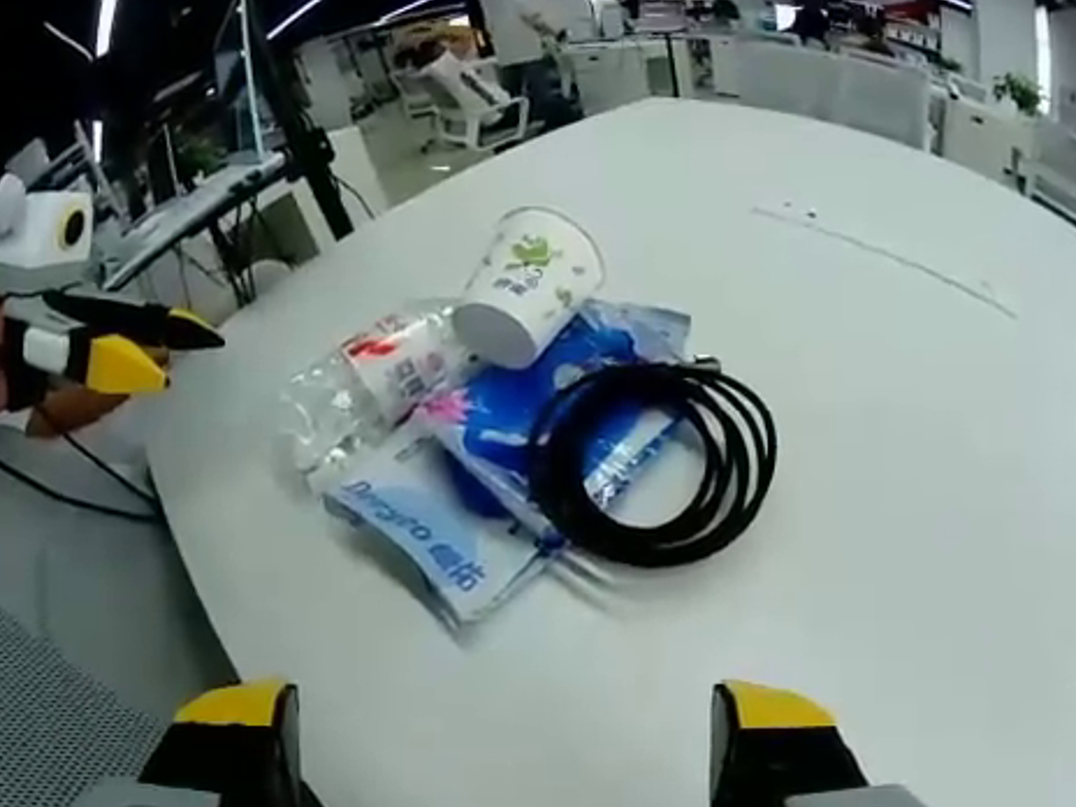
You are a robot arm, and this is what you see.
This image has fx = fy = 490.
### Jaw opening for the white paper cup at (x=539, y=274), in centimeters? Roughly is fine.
6 centimeters.

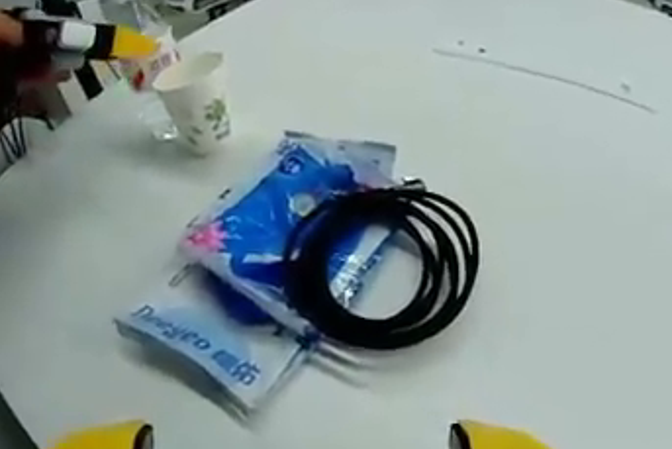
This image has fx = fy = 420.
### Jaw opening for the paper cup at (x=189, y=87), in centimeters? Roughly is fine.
6 centimeters.

